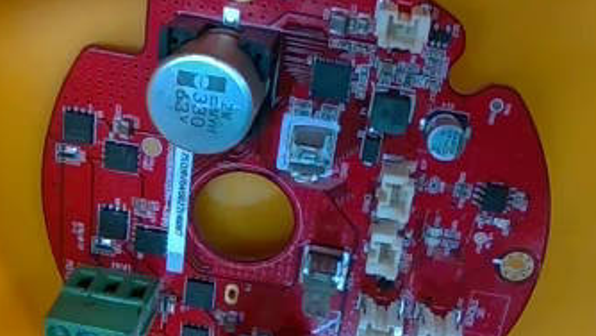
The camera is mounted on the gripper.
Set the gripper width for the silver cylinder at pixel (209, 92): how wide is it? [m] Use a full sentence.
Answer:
The silver cylinder at pixel (209, 92) has a width of 0.017 meters.
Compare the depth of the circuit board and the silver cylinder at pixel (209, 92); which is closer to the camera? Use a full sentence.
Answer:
Weighing the circuit board against the silver cylinder at pixel (209, 92) for camera distance, the nearer is the silver cylinder.
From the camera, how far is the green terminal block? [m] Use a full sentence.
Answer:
The green terminal block is at a depth of 0.123 meters.
